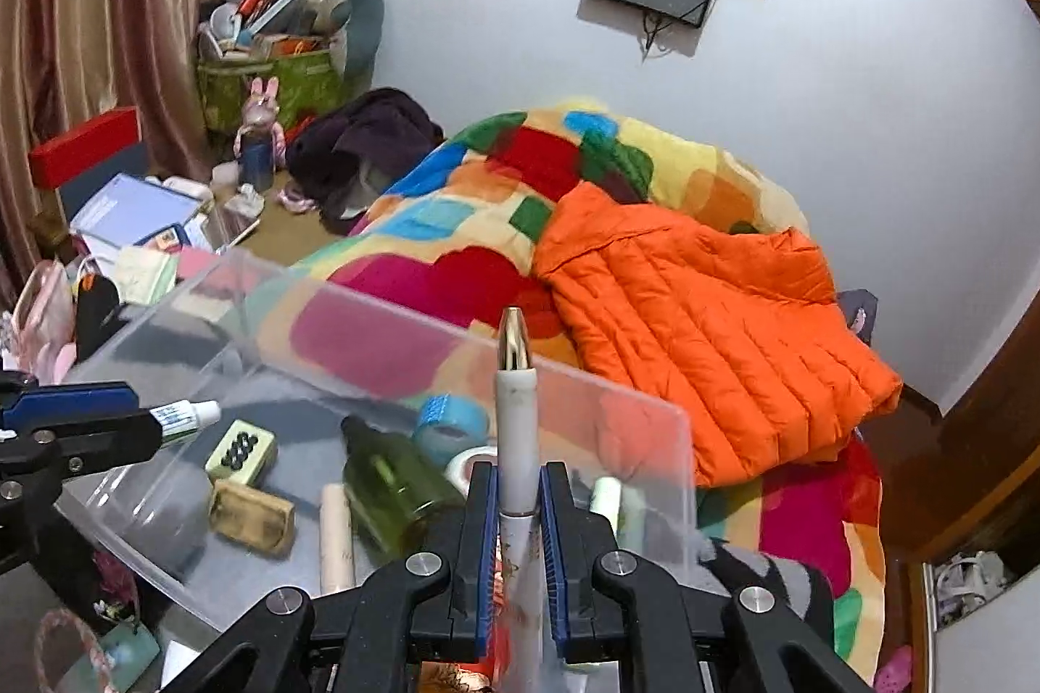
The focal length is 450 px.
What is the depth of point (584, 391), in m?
0.208
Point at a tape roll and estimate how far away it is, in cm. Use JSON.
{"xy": [450, 424], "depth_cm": 21.3}
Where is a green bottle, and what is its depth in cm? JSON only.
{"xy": [394, 486], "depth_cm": 16.9}
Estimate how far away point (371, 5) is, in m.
1.209
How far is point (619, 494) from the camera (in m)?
0.230
